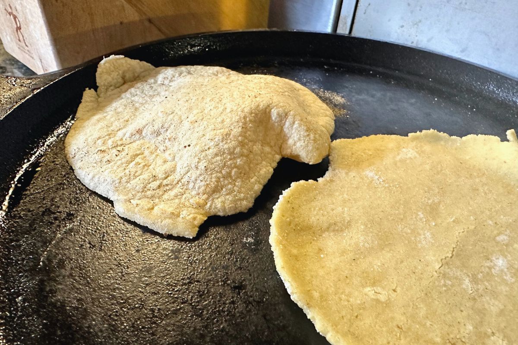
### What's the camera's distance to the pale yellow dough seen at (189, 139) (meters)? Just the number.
0.27

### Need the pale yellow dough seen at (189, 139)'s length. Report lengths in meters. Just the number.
0.15

